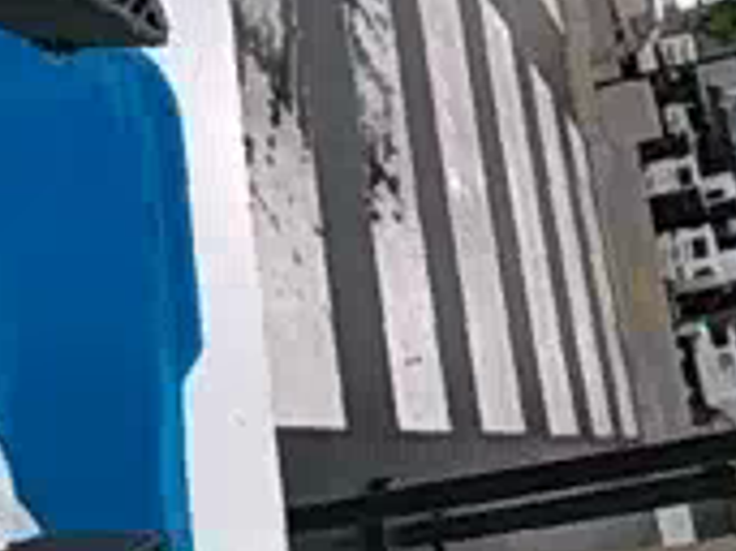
Q: Which one is more distant from the lens: the point at (454, 6) or the point at (458, 320)?
A: the point at (458, 320)
B: the point at (454, 6)
A: B: the point at (454, 6)
Q: What's the distance to the point at (626, 359) from the camera position?
A: 21.2 feet
B: 33.0 feet
C: 51.4 feet
A: A: 21.2 feet
Q: Range to the point at (363, 144)?
A: 18.9 feet
B: 4.6 feet
C: 9.3 feet
D: 2.3 feet
A: C: 9.3 feet
Q: Looking at this photo, is the point at (445, 424) or the point at (647, 411) farther from where the picture was taken?
A: the point at (647, 411)
B: the point at (445, 424)
A: A: the point at (647, 411)
Q: How far away from the viewer does the point at (471, 247) sit?
A: 11.9 feet
B: 23.8 feet
A: A: 11.9 feet
Q: Find the distance between the point at (647, 411) and the point at (626, 359).
A: 3.9 feet
B: 1.9 feet
C: 8.1 feet
A: B: 1.9 feet
